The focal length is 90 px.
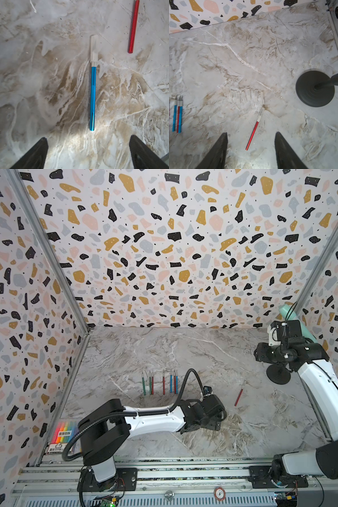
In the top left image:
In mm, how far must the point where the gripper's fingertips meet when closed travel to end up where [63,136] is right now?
62

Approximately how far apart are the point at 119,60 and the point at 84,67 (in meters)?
0.07

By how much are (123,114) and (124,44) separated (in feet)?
0.39

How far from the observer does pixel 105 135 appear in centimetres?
15.7

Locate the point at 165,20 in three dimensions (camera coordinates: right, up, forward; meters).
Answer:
(0.175, 0.130, 0.205)

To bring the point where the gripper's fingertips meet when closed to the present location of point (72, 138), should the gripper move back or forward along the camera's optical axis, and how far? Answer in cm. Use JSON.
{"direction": "forward", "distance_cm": 5.1}

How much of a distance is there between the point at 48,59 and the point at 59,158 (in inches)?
5.43

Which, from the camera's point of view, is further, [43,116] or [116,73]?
[116,73]

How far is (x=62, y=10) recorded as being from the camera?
15.3cm

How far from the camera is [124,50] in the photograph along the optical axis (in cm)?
17.6

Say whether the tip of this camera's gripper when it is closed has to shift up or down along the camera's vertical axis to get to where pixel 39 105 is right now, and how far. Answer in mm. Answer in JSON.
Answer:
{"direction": "up", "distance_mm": 25}

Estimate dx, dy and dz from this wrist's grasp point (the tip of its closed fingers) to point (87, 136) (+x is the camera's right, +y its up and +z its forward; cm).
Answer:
(0.2, -2.4, 5.6)

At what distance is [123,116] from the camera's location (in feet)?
0.55

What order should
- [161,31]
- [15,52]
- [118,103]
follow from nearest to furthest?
1. [15,52]
2. [118,103]
3. [161,31]

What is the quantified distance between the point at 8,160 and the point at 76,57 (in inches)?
6.35

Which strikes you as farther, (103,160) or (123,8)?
(123,8)

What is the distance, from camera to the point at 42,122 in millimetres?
136

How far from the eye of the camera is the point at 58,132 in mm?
140

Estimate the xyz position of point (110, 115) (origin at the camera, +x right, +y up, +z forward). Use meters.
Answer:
(0.045, -0.051, 0.161)

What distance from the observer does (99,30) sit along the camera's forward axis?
0.17m

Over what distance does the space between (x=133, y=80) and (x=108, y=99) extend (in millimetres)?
61

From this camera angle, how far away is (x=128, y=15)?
182 mm

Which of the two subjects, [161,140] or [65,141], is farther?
[161,140]

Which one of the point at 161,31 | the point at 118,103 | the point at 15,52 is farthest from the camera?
the point at 161,31

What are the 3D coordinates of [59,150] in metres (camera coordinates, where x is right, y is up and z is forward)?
(-0.037, -0.091, 0.139)

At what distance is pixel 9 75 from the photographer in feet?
0.43

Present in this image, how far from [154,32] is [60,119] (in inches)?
9.49
